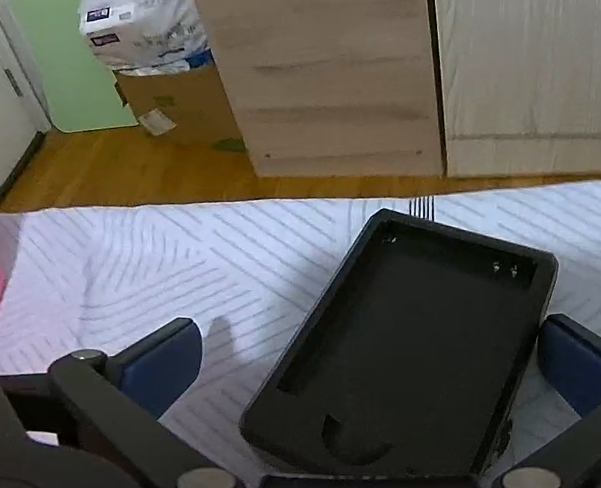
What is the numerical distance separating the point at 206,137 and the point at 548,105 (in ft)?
2.73

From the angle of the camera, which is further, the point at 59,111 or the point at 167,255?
the point at 59,111

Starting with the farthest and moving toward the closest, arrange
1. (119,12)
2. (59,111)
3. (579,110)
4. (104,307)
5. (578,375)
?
(59,111) > (119,12) > (579,110) > (104,307) > (578,375)

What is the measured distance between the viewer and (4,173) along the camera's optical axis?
1560 mm

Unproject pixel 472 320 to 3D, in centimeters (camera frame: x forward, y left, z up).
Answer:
(12.7, -4.1, -1.9)

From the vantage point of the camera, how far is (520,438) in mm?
116

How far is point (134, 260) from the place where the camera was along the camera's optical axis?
0.20 m

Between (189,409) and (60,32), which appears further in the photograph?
(60,32)

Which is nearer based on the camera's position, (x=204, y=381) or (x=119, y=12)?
(x=204, y=381)

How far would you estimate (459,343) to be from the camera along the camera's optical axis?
0.12 meters

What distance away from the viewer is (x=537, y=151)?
3.460 feet

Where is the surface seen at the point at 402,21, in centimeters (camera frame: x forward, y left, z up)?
(93.8, -17.9, 40.4)

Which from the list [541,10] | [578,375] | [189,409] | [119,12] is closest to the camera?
[578,375]

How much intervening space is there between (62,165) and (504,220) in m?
1.62

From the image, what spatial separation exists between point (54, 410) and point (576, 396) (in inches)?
4.04

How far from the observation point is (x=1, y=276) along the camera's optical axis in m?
0.20

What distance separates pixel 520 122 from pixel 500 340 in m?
1.01

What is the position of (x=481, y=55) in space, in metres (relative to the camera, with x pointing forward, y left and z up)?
(0.927, -0.325, 0.341)

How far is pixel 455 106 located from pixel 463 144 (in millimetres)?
97

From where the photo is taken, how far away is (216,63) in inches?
43.84

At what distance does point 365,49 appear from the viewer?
3.296ft

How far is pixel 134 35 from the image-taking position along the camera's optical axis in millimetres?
1196

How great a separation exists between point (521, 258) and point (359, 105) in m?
1.02
